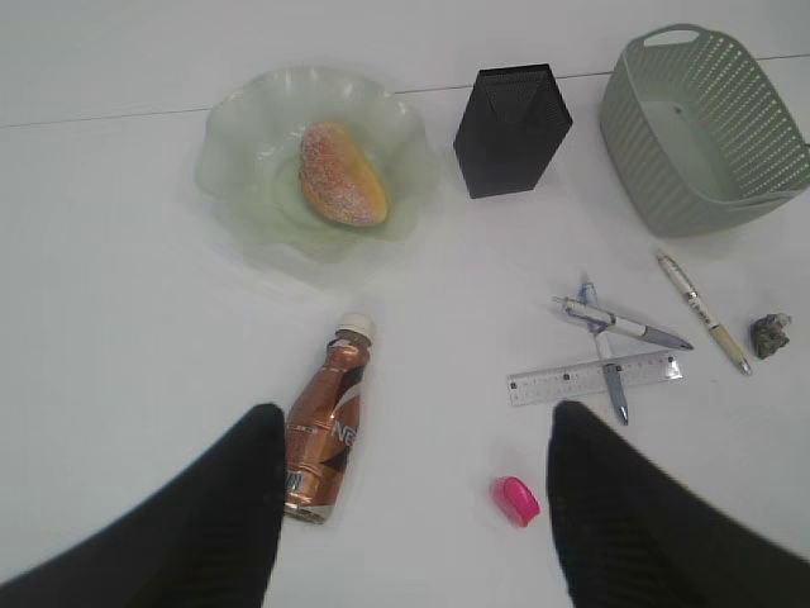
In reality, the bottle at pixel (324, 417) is five centimetres wide.
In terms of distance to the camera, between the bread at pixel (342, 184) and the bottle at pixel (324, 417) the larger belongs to the bread.
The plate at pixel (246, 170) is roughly twenty-one centimetres across.
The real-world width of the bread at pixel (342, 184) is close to seven centimetres.
